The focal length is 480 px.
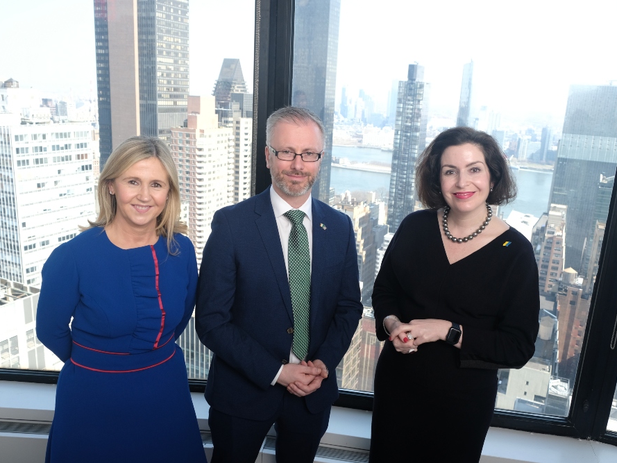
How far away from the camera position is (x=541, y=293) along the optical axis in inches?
93.4

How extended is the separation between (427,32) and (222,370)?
177 centimetres

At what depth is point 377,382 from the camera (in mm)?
1897

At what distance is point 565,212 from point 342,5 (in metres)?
1.46

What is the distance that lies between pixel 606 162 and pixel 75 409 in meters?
2.45

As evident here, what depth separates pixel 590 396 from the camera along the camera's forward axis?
2.39 metres

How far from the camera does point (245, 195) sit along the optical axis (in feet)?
8.35

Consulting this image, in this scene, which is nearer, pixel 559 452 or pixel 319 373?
pixel 319 373

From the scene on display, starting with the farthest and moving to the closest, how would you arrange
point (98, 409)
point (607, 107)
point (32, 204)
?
point (32, 204) > point (607, 107) > point (98, 409)

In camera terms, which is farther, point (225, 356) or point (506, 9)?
point (506, 9)

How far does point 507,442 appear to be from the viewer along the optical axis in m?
2.42

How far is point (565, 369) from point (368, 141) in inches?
60.6

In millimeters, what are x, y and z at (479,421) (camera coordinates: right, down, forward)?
(618, 688, 1723)

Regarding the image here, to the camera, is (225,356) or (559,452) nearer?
(225,356)

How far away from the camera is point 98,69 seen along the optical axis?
2438 mm

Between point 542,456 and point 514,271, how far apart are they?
1.24 meters

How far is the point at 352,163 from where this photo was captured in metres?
2.45

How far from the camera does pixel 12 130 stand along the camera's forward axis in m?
2.49

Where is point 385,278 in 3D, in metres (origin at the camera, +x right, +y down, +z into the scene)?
(0.32, 0.19, 1.97)

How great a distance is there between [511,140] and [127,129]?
192 centimetres

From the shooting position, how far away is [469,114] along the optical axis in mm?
2274

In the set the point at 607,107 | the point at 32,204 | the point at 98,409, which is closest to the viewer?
the point at 98,409

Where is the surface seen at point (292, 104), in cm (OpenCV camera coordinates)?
(-8, -64, 242)
